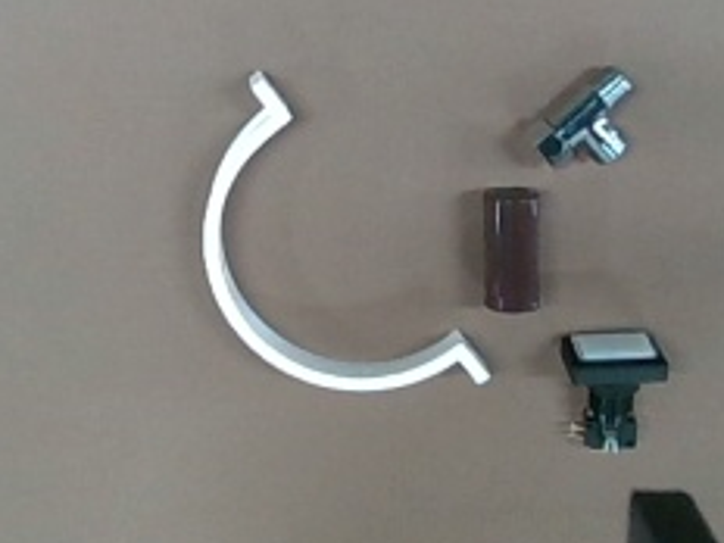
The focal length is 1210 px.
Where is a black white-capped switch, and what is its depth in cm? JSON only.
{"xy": [610, 366], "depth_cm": 62.7}
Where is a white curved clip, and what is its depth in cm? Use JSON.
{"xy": [444, 354], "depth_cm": 63.4}
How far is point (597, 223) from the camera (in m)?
0.645
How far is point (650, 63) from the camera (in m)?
0.633
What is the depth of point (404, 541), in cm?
66.9
